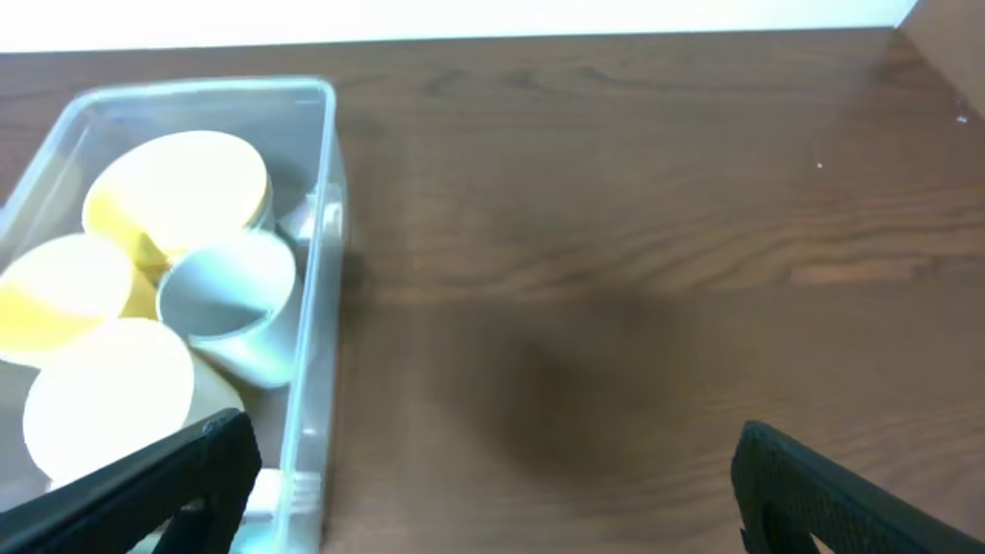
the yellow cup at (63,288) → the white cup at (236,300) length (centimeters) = 9
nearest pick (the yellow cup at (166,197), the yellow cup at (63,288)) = yellow cup at (63,288)
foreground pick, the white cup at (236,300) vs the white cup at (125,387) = white cup at (125,387)
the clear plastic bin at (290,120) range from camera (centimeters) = 37
